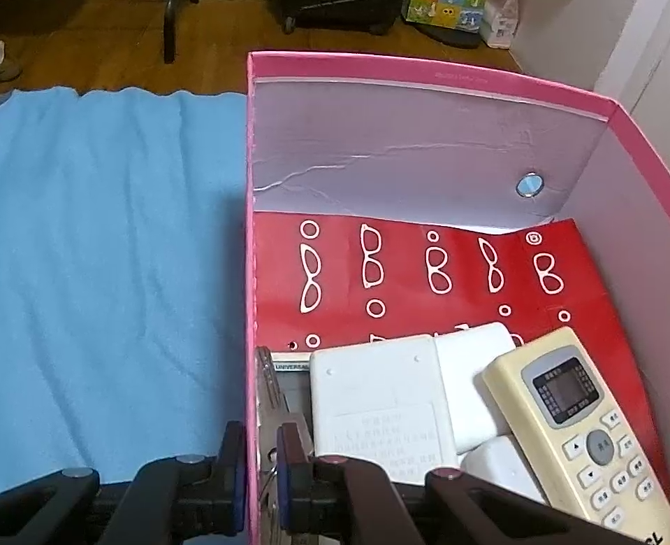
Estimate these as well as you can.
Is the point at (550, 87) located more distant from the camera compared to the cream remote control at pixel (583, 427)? Yes
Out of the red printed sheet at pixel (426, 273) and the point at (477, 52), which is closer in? It looks like the red printed sheet at pixel (426, 273) is nearer.
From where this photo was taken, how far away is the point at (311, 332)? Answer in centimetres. 24.9 centimetres from the camera.
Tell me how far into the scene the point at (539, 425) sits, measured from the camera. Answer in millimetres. Estimated at 187 millimetres.
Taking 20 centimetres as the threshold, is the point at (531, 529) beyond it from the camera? No
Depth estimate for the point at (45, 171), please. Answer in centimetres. Its depth is about 29.8 centimetres.
